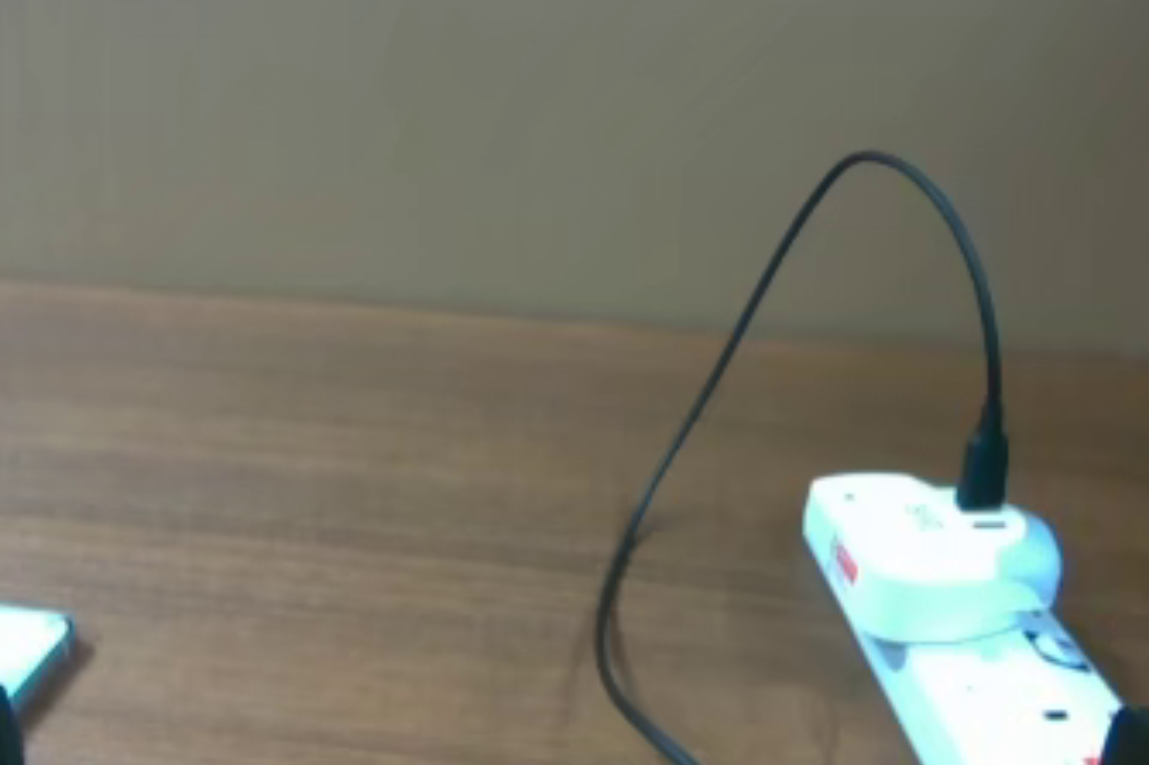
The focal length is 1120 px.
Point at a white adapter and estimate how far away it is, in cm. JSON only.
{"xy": [948, 574], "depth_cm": 35.4}
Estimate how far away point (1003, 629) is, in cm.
36.2
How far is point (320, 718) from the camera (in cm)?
35.5
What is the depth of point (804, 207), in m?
0.608
